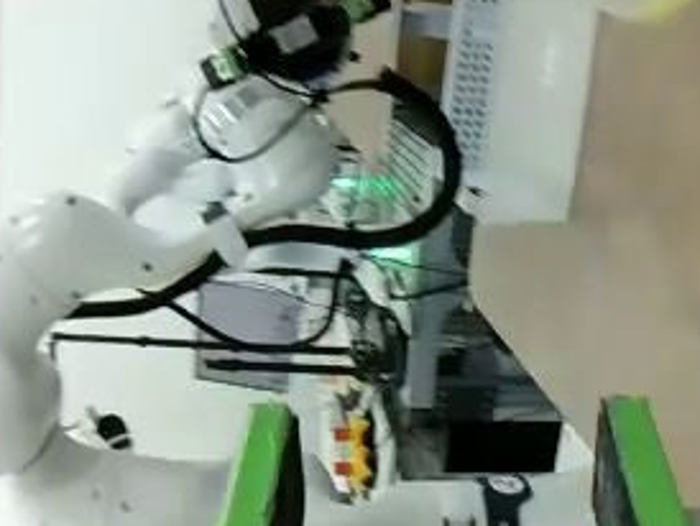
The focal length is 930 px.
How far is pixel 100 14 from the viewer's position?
4.182 metres

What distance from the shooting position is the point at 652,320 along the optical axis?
628 mm

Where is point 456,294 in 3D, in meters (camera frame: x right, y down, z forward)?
(0.233, 0.071, 2.032)

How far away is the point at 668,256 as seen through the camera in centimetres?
61.0

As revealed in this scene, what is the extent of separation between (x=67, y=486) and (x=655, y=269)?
581 millimetres

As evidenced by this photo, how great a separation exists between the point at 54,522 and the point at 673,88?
68.8 centimetres

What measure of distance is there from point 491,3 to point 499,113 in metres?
0.113

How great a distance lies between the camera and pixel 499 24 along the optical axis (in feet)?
3.001

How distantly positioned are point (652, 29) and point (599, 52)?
3.70 inches

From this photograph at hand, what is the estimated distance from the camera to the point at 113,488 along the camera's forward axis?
87.9cm

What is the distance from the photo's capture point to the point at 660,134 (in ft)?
2.055

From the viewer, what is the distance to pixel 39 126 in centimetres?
429.6

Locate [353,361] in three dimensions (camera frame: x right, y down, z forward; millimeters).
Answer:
(8, 250, 2339)

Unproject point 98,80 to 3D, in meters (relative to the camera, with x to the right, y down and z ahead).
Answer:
(-1.219, -0.864, 4.288)

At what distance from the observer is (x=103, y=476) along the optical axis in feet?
2.881

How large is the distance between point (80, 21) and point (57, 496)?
3718 millimetres

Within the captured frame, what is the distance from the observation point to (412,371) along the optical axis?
6.725 feet
